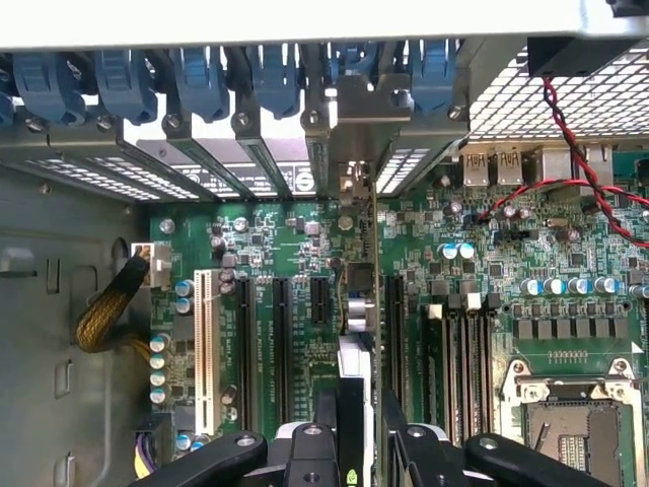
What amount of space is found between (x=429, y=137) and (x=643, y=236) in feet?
0.598

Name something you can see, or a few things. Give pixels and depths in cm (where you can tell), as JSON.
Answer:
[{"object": "gpu", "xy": [351, 391]}, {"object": "motherboard", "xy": [284, 244], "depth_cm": 22.5}]

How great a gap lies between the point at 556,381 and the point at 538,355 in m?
0.016

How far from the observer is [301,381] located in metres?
0.221

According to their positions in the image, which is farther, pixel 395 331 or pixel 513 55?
pixel 395 331

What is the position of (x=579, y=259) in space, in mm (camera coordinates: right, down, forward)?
(143, 6, 221)

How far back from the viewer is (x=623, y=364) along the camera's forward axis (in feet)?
0.714

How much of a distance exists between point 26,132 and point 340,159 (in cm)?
9.8

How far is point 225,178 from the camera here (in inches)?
6.81

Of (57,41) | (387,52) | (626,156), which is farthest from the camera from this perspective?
(626,156)

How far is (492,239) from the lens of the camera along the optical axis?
223 millimetres

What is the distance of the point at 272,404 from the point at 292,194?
0.116 m

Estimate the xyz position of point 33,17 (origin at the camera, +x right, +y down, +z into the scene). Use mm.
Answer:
(-54, -43, 74)

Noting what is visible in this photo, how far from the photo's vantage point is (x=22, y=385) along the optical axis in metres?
0.141

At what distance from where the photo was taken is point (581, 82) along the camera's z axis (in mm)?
130

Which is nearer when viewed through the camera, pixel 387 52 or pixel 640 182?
pixel 387 52

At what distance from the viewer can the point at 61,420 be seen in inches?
6.33

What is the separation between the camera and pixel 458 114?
4.53 inches
